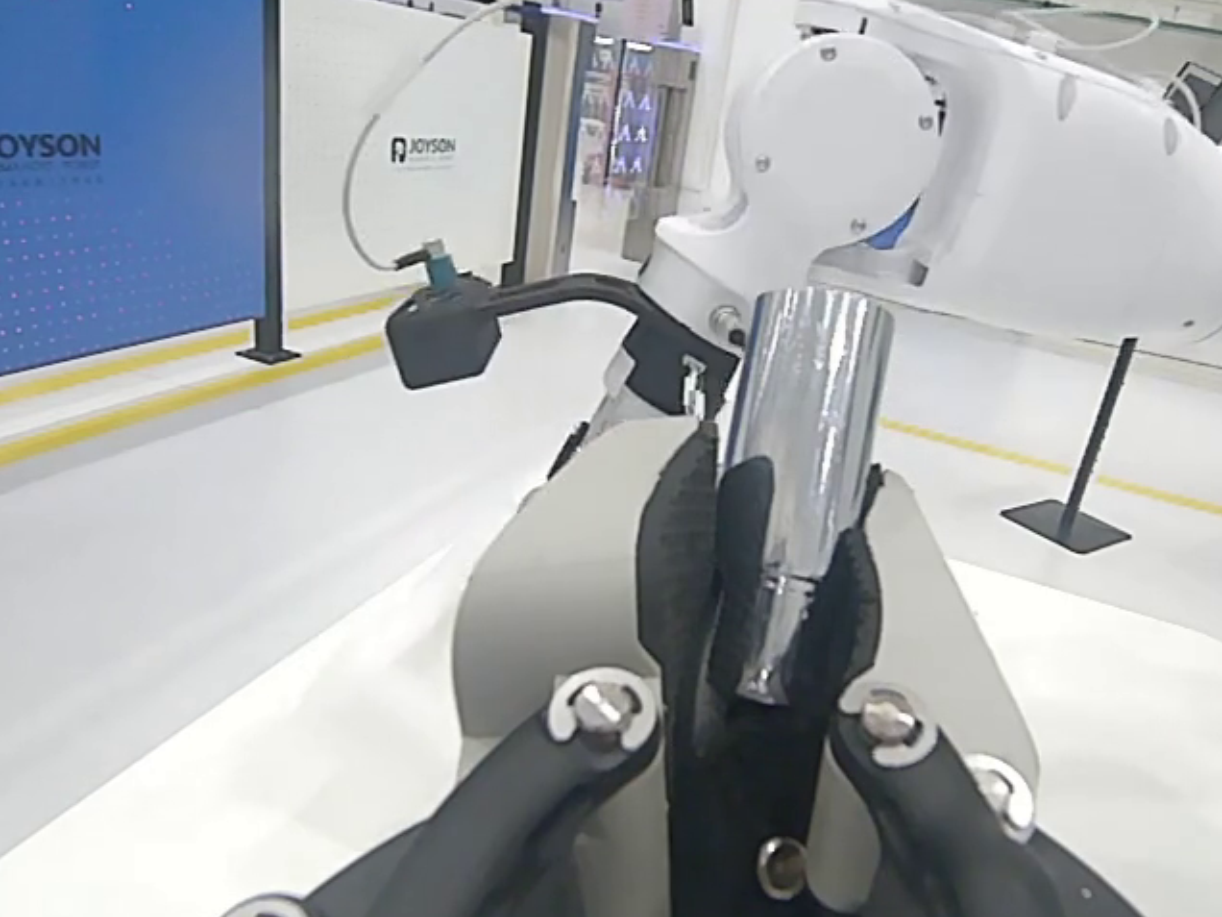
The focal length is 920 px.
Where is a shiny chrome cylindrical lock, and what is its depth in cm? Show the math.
Pixel: (813, 373)
Edge pixels: (761, 700), (825, 288)
Span in pixels = √((825 − 761)² + (700 − 288)²) = 417 px
Real span ≈ 5.3 cm
Distance from the camera = focal length × real span ÷ span in pixels = 920 × 5.3 ÷ 417 = 11.7 cm
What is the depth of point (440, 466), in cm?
232.2
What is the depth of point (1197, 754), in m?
0.59
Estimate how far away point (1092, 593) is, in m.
2.29
